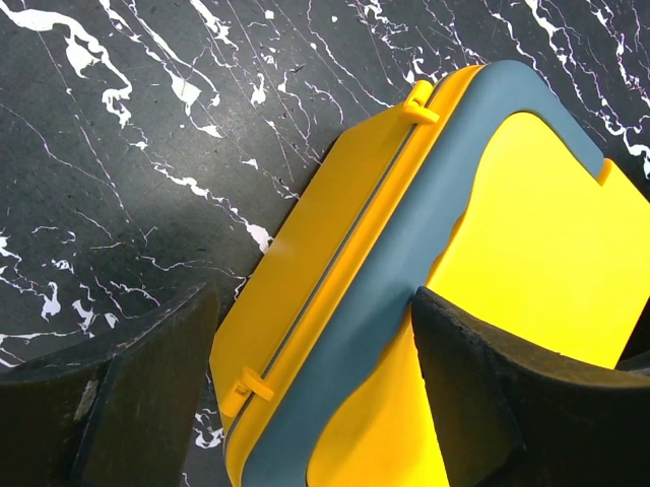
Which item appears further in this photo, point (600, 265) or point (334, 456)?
point (600, 265)

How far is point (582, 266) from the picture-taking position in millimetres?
181

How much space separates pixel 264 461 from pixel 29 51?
25.5 cm

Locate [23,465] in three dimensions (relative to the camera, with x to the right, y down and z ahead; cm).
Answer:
(-4.3, 3.2, 5.7)

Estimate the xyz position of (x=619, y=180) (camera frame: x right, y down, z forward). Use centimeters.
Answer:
(14.3, -3.1, 18.6)

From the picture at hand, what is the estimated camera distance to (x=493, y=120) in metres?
0.15

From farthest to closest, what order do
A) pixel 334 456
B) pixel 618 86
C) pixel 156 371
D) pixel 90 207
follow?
pixel 618 86 > pixel 90 207 > pixel 334 456 > pixel 156 371

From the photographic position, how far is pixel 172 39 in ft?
0.83

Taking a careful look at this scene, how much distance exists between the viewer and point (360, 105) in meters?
0.30

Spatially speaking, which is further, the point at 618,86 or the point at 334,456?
the point at 618,86

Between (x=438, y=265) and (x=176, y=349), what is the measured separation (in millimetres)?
97

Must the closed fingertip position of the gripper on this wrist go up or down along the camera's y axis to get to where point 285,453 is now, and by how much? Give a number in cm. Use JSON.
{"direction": "down", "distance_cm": 5.4}

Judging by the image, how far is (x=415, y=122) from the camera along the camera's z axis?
0.555 feet

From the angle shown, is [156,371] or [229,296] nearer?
[156,371]

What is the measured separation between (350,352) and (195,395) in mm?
54

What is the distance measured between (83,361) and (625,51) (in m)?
0.53

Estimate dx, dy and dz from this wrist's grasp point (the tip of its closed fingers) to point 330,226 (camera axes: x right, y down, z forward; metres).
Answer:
(0.008, -0.028, 0.046)

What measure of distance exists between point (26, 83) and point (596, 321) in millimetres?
331

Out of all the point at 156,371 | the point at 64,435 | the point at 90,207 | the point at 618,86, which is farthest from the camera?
the point at 618,86

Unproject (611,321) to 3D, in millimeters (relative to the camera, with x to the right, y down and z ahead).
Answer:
(144, 37, 192)

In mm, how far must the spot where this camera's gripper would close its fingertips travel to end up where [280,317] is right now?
38

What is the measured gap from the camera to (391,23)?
305 millimetres

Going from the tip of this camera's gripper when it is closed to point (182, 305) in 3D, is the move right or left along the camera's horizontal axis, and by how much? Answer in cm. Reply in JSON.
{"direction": "left", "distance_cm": 4.0}

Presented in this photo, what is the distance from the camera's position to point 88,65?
238mm

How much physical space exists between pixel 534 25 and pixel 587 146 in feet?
0.81

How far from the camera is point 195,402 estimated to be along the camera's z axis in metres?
0.12

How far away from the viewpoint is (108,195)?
9.75 inches
